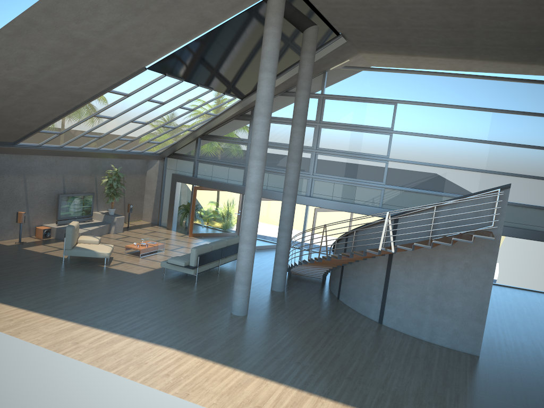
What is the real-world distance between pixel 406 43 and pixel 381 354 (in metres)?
8.62

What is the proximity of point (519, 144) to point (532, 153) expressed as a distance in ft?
1.55

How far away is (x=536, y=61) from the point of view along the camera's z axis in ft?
44.3

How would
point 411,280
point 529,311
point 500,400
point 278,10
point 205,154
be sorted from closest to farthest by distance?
point 500,400 → point 278,10 → point 411,280 → point 529,311 → point 205,154

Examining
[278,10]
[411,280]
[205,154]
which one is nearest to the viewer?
[278,10]

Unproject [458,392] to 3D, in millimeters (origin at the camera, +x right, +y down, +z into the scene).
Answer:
(3206, 3242, 8111)

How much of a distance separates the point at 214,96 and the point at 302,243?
5.81m

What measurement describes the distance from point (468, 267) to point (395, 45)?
23.2 ft

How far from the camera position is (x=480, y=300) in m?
9.75

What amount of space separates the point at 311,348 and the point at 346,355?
68 cm

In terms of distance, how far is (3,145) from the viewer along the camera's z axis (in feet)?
40.7

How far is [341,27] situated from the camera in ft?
40.7

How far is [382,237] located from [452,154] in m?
6.62

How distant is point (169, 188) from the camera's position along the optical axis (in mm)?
19392

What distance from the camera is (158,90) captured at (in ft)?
41.0

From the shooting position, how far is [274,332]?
31.9ft

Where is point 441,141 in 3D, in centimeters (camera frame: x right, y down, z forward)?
(531, -198, 1479)

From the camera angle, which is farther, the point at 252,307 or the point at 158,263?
the point at 158,263

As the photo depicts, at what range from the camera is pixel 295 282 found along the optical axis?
1362 centimetres

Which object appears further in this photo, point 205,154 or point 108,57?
point 205,154

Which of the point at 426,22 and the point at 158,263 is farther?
the point at 158,263

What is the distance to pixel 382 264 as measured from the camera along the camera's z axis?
435 inches

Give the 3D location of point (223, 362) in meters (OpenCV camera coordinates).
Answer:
(-0.84, 2.74, 8.16)
